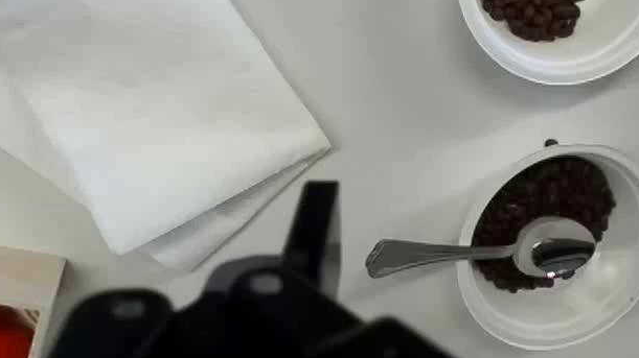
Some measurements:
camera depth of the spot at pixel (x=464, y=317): 0.586 m
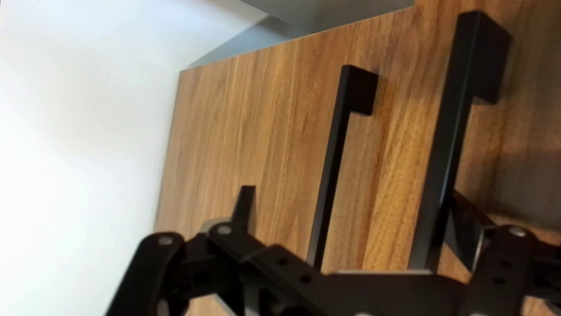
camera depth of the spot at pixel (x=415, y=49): 0.246 m
